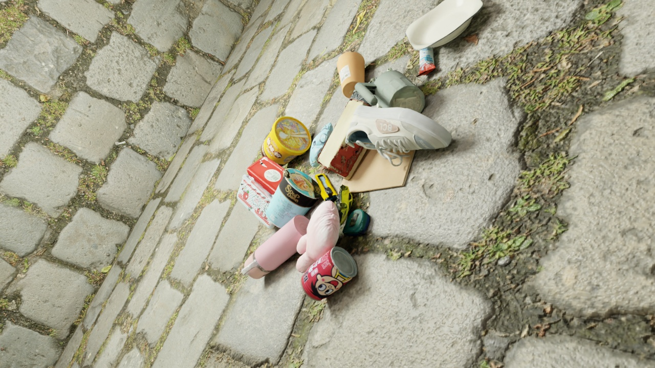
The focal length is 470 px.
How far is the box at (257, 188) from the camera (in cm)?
125.8
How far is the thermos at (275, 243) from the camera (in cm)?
107.8
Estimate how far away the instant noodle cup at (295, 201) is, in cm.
112.6
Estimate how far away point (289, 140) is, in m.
1.285
